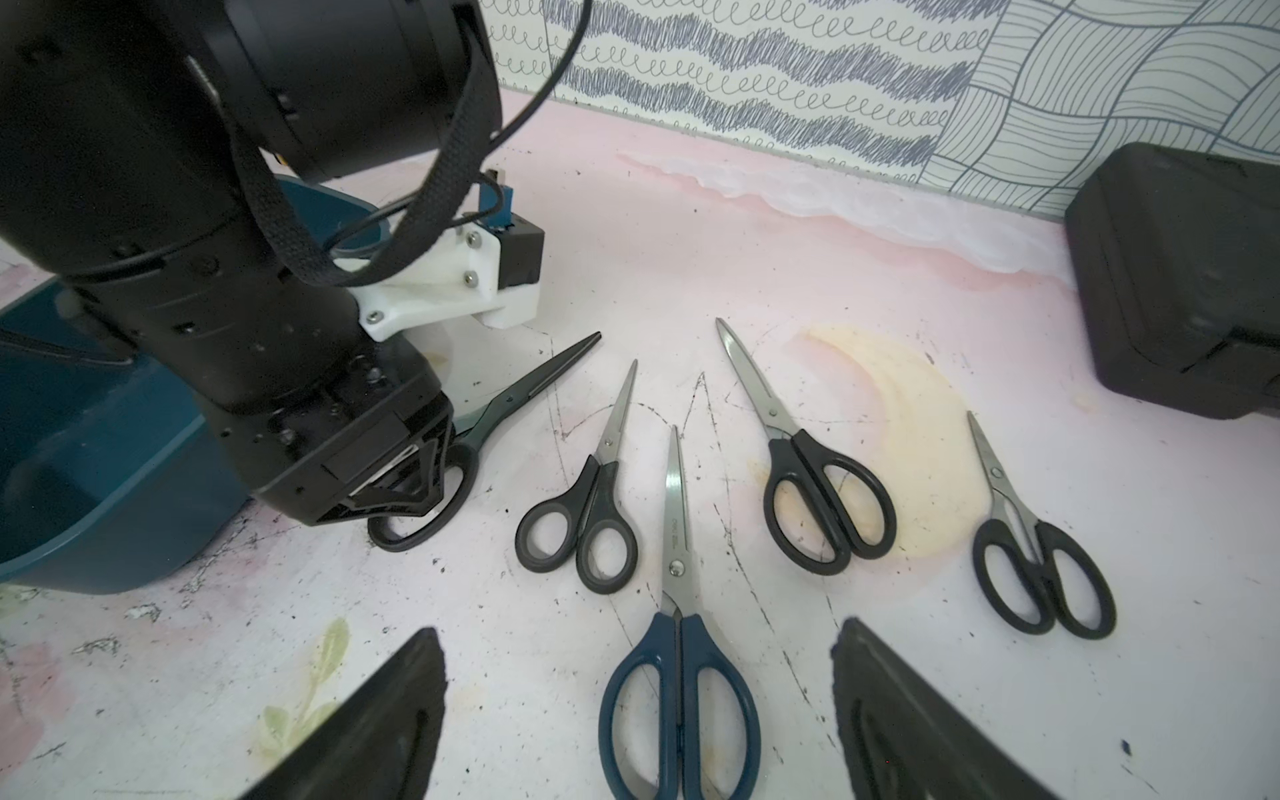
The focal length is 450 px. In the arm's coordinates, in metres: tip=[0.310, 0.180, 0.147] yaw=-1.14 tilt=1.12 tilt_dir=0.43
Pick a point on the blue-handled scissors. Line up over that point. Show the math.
Blue-handled scissors: at (677, 648)
Going straight down, the gripper lands at: (633, 706)
Gap right in the picture ≈ 0.021 m
Gap up in the picture ≈ 0.021 m
Picture right, in the arm's axes = (cos(yaw), sin(yaw)) = (cos(-1.14), sin(-1.14)) = (0.418, -0.909)
Picture up, in the arm's axes = (-sin(yaw), cos(yaw)) = (0.909, 0.418)
Move = gap right · picture right + gap up · picture up = 0.021 · (0.418, -0.909) + 0.021 · (0.909, 0.418) = (0.028, -0.010) m
Target = tip + move = (0.310, 0.180) + (0.028, -0.010) = (0.338, 0.170) m
Distance to move = √(0.028² + (-0.010)²) = 0.030 m
Lined up before moving (within 0.02 m)? 0.030 ≥ 0.02, so no
